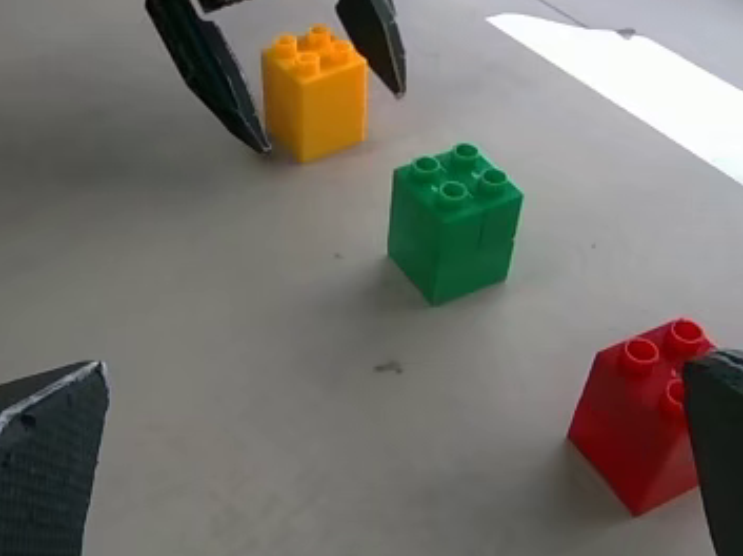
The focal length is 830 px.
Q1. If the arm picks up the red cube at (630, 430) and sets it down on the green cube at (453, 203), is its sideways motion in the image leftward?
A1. yes

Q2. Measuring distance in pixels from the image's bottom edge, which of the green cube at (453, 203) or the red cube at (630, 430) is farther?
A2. the green cube

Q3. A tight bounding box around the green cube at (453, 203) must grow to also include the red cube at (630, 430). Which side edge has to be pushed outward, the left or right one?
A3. right

